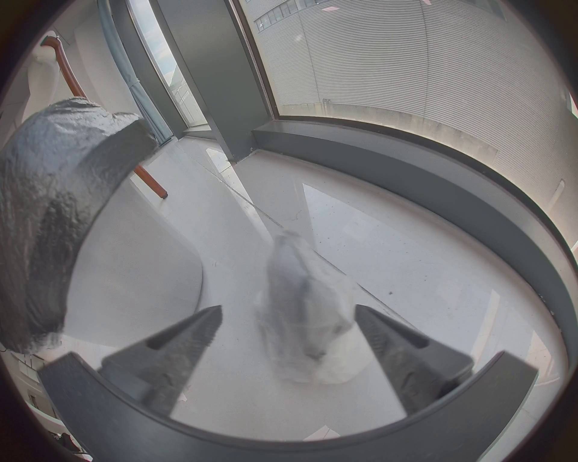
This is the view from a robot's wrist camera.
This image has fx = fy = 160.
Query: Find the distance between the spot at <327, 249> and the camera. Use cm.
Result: approximately 16.8 cm
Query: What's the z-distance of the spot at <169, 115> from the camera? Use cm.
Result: approximately 102.3 cm
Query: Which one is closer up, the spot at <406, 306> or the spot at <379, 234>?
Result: the spot at <406, 306>
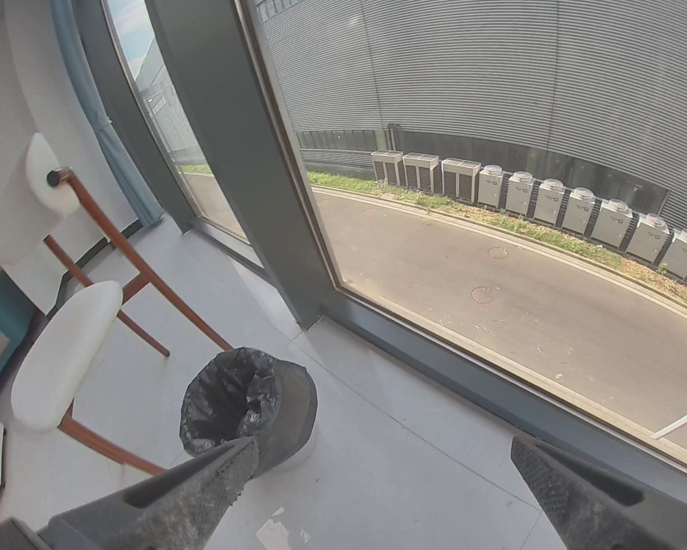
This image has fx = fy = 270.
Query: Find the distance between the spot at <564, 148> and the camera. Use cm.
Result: approximately 23.0 cm
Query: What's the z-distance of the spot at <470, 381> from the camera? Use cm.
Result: approximately 51.9 cm
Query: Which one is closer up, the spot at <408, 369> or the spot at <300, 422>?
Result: the spot at <300, 422>
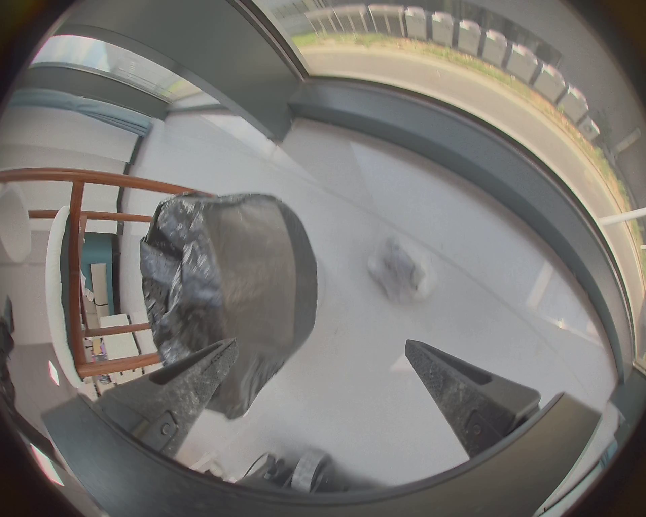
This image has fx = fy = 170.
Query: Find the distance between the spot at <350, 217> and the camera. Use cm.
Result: approximately 31.1 cm
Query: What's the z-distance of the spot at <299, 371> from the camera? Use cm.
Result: approximately 35.6 cm
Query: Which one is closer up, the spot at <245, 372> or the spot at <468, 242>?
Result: the spot at <245, 372>
